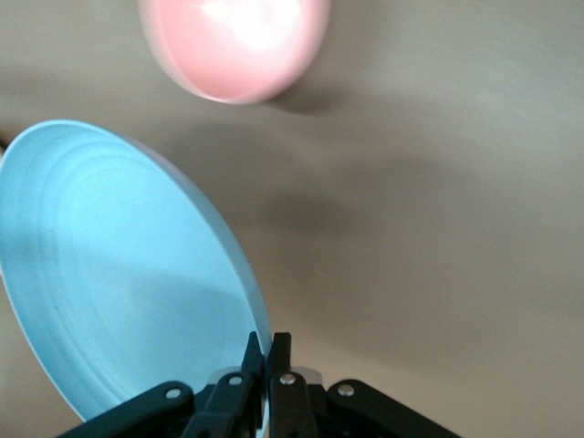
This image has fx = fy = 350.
Q: camera to the spot at pixel column 338, row 359 distance pls
Round it.
A: 15 in
Q: which is deeper the spot at pixel column 129, row 360 or the spot at pixel column 284, row 132
A: the spot at pixel column 284, row 132
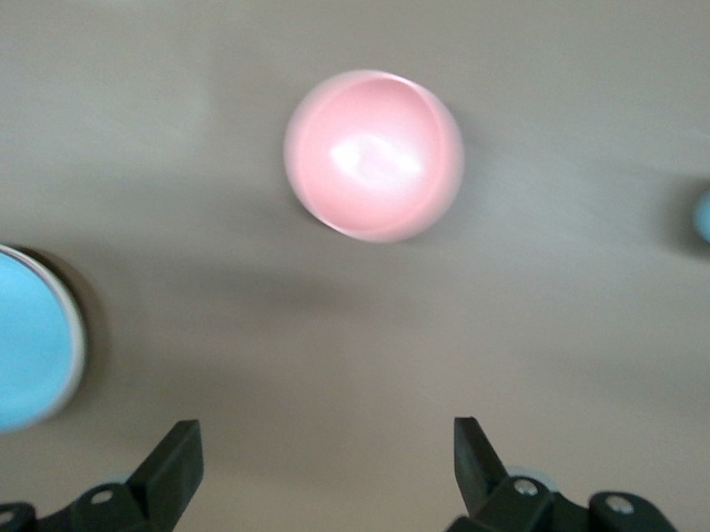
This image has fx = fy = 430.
Q: camera to the spot at pixel column 283, row 510 distance pls
Round it.
A: 19 in
Q: which is deeper the spot at pixel column 156, row 440 or the spot at pixel column 317, row 83
A: the spot at pixel column 156, row 440
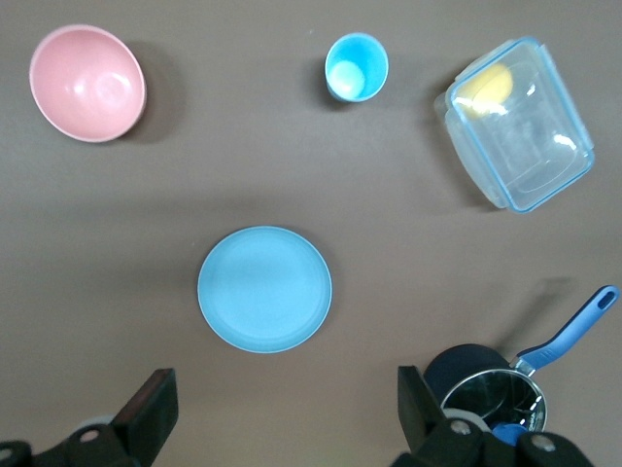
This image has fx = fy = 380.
Q: camera to the spot at pixel column 272, row 224 distance pls
Round it.
A: 22 in
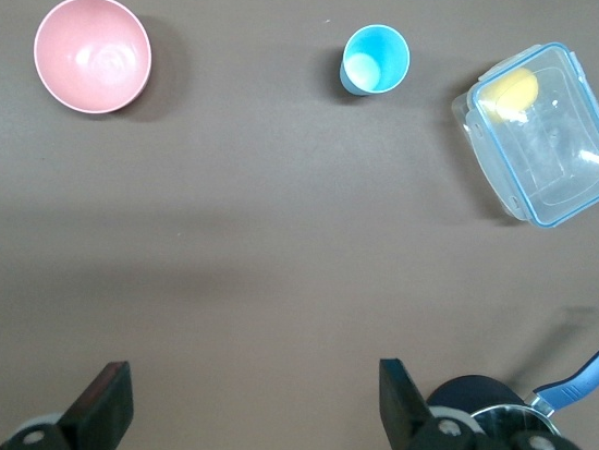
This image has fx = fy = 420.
Q: camera to the spot at pixel column 559, row 76 distance pls
Round it.
A: 21 in
